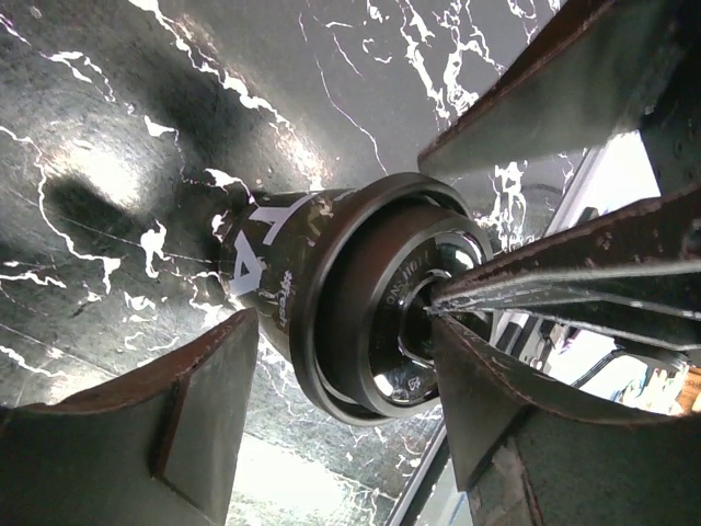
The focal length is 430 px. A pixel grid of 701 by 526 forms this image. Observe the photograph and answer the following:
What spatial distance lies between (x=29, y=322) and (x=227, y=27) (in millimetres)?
142

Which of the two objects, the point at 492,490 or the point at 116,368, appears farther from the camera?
the point at 116,368

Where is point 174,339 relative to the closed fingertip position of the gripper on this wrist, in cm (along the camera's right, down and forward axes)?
(-8.0, 1.4, 4.7)

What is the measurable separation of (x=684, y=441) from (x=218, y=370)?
0.088m

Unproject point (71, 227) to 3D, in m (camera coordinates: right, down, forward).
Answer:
(-0.106, -0.015, 0.160)

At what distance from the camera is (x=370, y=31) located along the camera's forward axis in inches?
9.10

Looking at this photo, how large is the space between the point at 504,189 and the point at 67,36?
0.309 metres

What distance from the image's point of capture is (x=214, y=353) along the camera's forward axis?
10.0 cm

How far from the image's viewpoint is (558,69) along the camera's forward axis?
4.89 inches

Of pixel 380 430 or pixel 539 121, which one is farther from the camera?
pixel 380 430

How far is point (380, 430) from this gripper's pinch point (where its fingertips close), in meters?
0.197

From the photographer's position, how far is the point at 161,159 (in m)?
0.176

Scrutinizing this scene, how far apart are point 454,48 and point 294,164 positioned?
0.145 metres

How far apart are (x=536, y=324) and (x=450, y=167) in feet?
1.048

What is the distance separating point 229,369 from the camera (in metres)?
0.110

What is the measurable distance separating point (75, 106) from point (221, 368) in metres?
0.118

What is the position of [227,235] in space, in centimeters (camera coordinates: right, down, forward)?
(-5.8, -1.5, 19.7)

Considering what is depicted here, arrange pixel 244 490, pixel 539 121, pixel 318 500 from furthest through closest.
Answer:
pixel 318 500
pixel 244 490
pixel 539 121

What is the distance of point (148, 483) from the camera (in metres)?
0.067

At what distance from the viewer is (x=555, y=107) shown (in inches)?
5.44

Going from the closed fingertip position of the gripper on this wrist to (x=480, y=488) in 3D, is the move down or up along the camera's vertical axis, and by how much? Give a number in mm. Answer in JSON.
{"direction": "down", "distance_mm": 31}

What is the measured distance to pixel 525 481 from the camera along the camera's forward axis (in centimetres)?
7.2

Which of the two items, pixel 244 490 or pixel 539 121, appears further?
pixel 244 490

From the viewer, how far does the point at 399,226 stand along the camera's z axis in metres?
0.131

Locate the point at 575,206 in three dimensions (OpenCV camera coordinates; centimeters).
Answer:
(24.1, -6.5, 45.8)

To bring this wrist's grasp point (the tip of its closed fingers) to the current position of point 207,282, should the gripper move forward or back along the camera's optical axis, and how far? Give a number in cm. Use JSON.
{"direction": "forward", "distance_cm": 5.2}

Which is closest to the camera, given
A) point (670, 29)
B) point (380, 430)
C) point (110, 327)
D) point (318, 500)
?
point (670, 29)
